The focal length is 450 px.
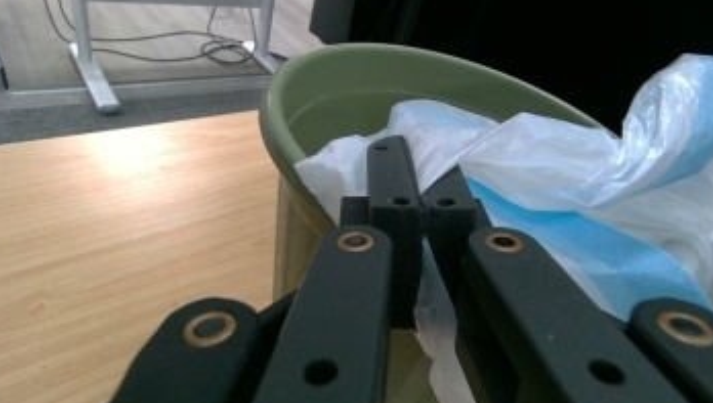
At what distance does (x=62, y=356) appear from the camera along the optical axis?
0.289m

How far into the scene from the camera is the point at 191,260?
0.369 m

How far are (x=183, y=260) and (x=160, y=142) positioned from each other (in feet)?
0.566

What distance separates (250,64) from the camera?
209.9cm

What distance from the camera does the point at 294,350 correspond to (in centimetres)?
5.5

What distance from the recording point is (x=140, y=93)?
1708mm

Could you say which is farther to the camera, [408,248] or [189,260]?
[189,260]

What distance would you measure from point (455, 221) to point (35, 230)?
0.382 metres

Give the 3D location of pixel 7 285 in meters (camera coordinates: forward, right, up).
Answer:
(0.317, -0.239, -0.057)

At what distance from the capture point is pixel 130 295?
33.2cm

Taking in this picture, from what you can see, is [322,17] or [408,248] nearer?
[408,248]

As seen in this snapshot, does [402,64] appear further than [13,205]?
No

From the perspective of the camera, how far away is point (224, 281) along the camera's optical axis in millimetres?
361

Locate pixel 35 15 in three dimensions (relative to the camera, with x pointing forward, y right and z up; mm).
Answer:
(1940, -1372, 801)

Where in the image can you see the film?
[582, 148]

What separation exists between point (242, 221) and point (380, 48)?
0.213 m

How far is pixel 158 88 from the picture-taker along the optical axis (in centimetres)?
175.7

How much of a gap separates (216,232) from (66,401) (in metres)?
0.164
